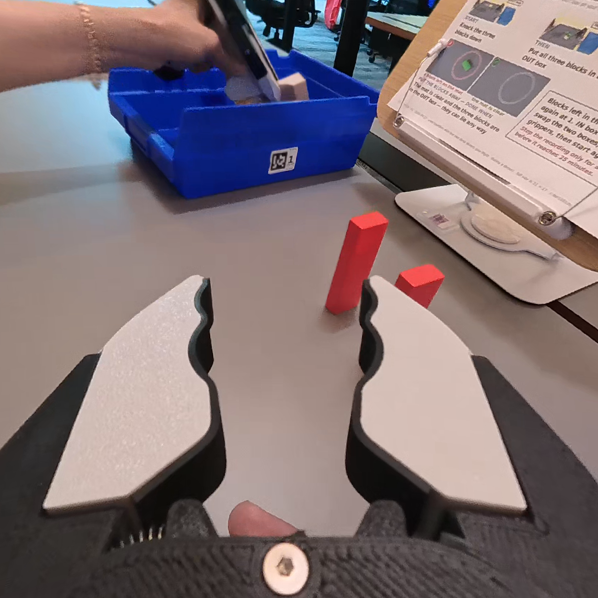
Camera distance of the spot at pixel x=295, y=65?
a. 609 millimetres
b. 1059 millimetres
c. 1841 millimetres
a
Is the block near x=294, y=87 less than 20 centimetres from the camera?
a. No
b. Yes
a
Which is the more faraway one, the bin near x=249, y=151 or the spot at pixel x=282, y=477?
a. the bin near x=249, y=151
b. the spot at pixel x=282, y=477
a
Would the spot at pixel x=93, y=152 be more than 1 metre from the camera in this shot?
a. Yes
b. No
b
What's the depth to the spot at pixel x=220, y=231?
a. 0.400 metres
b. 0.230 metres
a
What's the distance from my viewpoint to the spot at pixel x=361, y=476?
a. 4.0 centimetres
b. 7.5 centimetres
b
